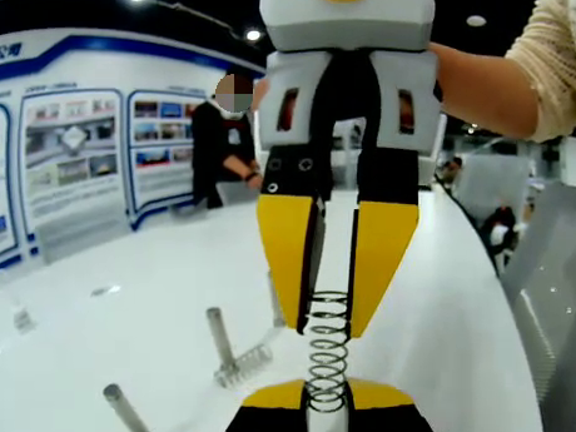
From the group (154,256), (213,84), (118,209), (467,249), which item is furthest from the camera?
(213,84)

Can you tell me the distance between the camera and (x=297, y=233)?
90mm

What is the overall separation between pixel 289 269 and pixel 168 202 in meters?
2.458

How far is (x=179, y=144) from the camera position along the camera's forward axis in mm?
2361

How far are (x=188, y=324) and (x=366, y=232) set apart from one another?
0.849 feet

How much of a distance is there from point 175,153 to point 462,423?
103.60 inches

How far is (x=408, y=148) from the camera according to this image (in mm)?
88

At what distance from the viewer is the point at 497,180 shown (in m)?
1.081

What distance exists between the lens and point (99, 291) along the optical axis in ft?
1.259

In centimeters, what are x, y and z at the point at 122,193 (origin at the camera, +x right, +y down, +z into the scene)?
(-137.6, -23.5, 189.6)

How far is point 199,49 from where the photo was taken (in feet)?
7.855

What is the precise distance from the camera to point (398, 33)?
0.091m

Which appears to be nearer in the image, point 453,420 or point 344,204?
point 453,420

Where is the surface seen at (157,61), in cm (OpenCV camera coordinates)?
(-127.7, -150.8, 201.5)

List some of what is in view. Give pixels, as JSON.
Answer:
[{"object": "spring", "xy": [327, 354]}]

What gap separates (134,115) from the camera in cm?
192.8

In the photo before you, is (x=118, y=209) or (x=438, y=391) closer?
(x=438, y=391)

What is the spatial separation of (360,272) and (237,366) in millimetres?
167
